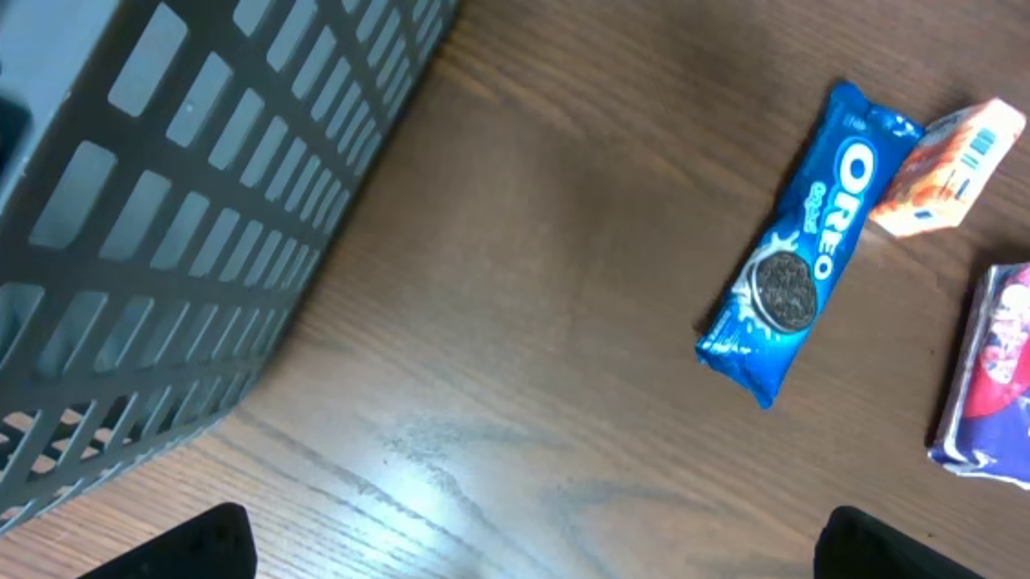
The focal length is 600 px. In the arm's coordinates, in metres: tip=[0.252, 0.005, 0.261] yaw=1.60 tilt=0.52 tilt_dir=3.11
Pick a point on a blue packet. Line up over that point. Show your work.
Blue packet: pixel (866, 137)
Where the gripper would land: (515, 412)
Error right in the picture ~ 0.208 m
Error up in the picture ~ 0.166 m
Picture right, in the arm's axes = (cos(yaw), sin(yaw)) = (cos(1.60), sin(1.60)) = (-0.029, 1.000)
Picture up, in the arm's axes = (-sin(yaw), cos(yaw)) = (-1.000, -0.029)
Move = error right * picture right + error up * picture up = 0.208 * (-0.029, 1.000) + 0.166 * (-1.000, -0.029) = (-0.172, 0.203) m
Goal = tip + move = (0.252, 0.005) + (-0.172, 0.203) = (0.080, 0.208) m
Length of the move = sqrt((-0.172)**2 + 0.203**2) = 0.266 m
Lined up to begin with (within 0.02 m)? 0.266 >= 0.02, so no
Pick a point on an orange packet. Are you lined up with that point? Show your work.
Orange packet: pixel (963, 147)
Where the gripper would land: (515, 412)
Error right in the picture ~ 0.243 m
Error up in the picture ~ 0.150 m
Picture right, in the arm's axes = (cos(yaw), sin(yaw)) = (cos(1.60), sin(1.60)) = (-0.029, 1.000)
Picture up, in the arm's axes = (-sin(yaw), cos(yaw)) = (-1.000, -0.029)
Move = error right * picture right + error up * picture up = 0.243 * (-0.029, 1.000) + 0.150 * (-1.000, -0.029) = (-0.157, 0.239) m
Goal = tip + move = (0.252, 0.005) + (-0.157, 0.239) = (0.095, 0.244) m
Length of the move = sqrt((-0.157)**2 + 0.239**2) = 0.286 m
Lined up (within 0.02 m)? 0.286 >= 0.02, so no
